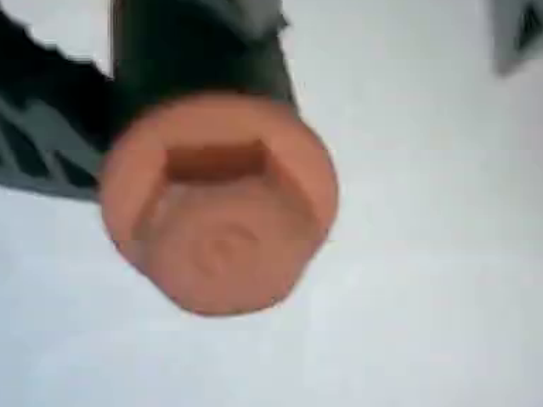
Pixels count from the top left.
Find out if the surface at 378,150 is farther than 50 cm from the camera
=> No
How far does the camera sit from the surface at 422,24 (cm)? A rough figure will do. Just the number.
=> 30
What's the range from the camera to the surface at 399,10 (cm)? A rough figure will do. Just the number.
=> 30
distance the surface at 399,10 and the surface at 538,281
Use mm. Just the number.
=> 145
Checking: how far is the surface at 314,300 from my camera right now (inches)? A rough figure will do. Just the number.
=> 11
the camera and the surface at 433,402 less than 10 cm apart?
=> No
